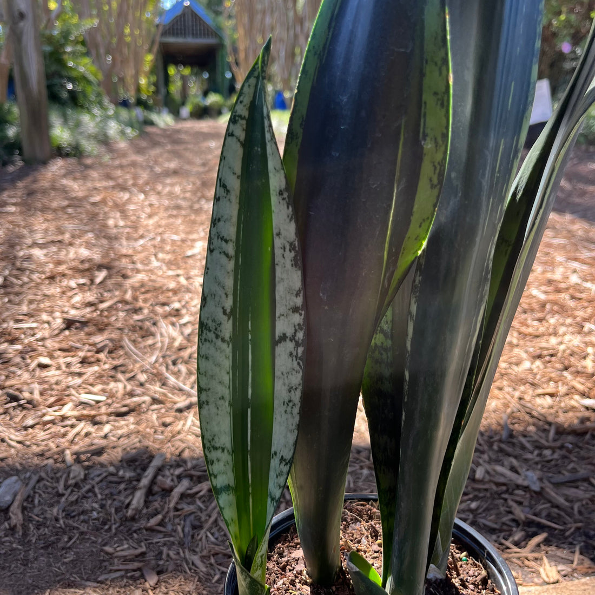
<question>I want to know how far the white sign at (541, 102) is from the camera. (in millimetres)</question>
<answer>The white sign at (541, 102) sits about 2354 mm away.</answer>
